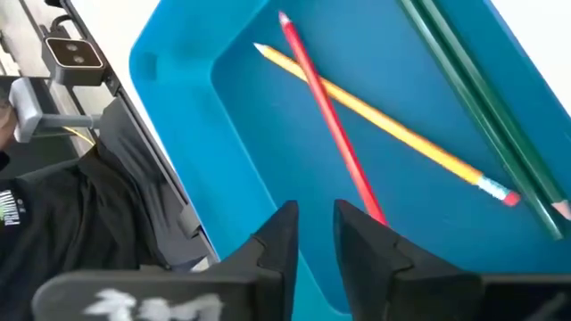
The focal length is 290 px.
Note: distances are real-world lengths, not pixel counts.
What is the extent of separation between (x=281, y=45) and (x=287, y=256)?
178 mm

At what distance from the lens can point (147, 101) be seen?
0.647 ft

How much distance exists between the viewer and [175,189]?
1.031ft

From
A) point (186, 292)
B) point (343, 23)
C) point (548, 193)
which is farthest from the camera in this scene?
point (343, 23)

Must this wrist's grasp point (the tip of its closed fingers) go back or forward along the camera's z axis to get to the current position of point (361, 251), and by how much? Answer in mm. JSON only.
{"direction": "back", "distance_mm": 35}

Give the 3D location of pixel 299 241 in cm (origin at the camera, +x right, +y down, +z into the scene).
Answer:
(1.0, 6.4, 23.3)

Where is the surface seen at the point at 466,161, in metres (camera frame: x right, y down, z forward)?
(0.100, 0.000, 0.160)

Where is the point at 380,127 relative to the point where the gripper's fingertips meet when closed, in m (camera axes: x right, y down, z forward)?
(0.047, -0.040, 0.069)

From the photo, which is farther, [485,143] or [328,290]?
[328,290]

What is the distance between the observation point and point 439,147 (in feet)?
0.544

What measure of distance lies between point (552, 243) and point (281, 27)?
205 mm

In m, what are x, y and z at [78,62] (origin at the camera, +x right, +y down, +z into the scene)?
(-0.222, -0.106, 0.304)

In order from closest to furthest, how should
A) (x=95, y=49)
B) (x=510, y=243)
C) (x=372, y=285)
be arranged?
(x=372, y=285), (x=510, y=243), (x=95, y=49)

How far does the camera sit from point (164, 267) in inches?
23.57

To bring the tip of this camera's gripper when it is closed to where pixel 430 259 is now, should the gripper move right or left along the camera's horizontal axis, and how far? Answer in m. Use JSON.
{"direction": "right", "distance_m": 0.021}

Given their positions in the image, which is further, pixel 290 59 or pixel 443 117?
pixel 290 59

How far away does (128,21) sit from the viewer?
0.312 m

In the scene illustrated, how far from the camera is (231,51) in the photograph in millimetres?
234

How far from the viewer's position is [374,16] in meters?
0.171

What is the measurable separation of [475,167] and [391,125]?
51 millimetres

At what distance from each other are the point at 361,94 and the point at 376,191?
0.210 ft

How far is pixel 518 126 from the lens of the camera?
13.7cm

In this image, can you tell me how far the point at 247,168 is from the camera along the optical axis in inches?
9.06

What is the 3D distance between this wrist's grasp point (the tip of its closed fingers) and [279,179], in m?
0.127

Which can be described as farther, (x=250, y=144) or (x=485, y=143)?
(x=250, y=144)

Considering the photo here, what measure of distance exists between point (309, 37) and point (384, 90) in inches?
2.51

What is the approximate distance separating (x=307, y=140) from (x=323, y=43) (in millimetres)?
68
